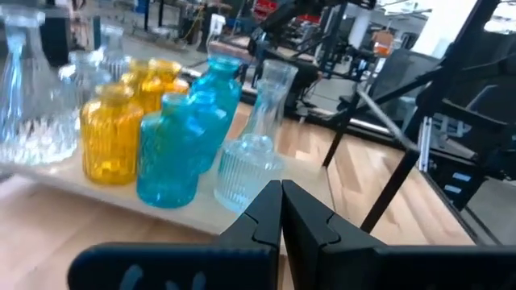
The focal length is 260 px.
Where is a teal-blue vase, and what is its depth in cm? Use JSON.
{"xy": [172, 136], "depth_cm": 23.5}
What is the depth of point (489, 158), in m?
0.743
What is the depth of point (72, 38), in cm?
324.5
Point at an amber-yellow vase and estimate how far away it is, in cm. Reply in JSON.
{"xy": [111, 115], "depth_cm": 24.8}
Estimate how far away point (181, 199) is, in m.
0.270
